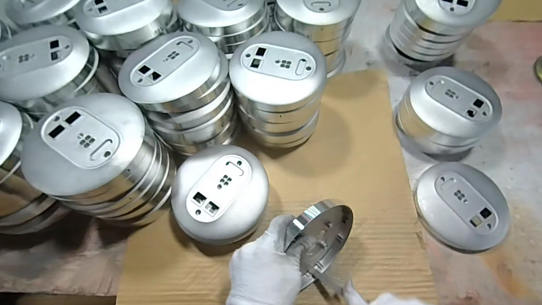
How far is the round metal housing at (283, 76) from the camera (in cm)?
38.5
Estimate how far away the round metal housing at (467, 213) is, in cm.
41.6
